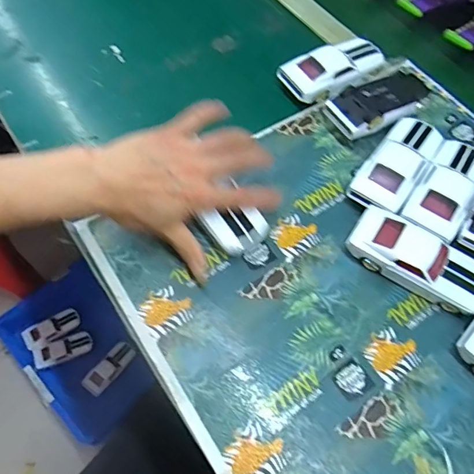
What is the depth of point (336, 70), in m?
0.53
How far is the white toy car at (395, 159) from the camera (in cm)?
48.1
